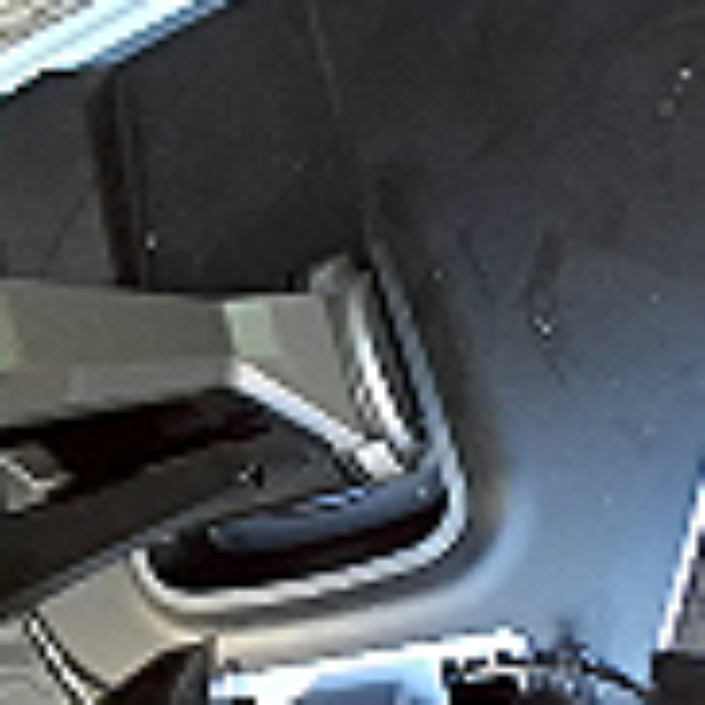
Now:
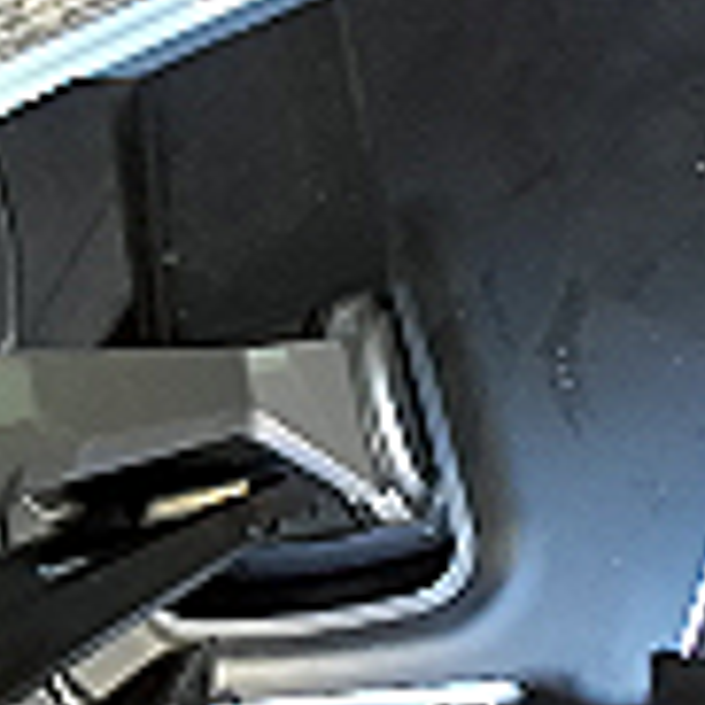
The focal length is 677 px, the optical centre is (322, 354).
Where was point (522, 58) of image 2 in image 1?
[485, 15]
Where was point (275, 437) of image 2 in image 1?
[251, 383]
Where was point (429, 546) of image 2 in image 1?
[422, 507]
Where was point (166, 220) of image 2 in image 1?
[144, 205]
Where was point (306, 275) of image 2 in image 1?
[285, 247]
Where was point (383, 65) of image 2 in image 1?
[349, 33]
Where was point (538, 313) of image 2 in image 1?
[515, 265]
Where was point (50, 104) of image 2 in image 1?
[25, 97]
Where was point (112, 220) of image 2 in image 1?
[90, 206]
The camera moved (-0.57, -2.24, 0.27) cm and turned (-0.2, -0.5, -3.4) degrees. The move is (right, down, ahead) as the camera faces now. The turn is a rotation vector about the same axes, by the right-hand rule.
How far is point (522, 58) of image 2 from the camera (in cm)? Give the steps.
Match in image 1: (485, 15)
Lens distortion: small
Corrected for the turn = (485, 15) rotated by (0.2, 0.5, 3.4) degrees = (512, 22)
Shift in y = 22 - 58 = -36 px
Pixels from centre = 22 - 354 = -332 px
Depth = (focal length · move down - pixels from centre · move ahead) / shift = (677 · (-2.24) - (-332) · 0.27) / (-36) = (-1516.48 - (-89.64)) / (-36) = -1426.84 / (-36) = 39.6 cm
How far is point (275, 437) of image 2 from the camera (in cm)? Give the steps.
Match in image 1: (251, 383)
Lens distortion: small
Corrected for the turn = (251, 383) rotated by (0.2, 0.5, 3.4) degrees = (255, 377)
Shift in y = 377 - 437 = -60 px
Pixels from centre = 377 - 354 = 23 px
Depth = (focal length · move down - pixels from centre · move ahead) / shift = (677 · (-2.24) - 23 · 0.27) / (-60) = (-1516.48 - 6.21) / (-60) = -1522.69 / (-60) = 25.4 cm
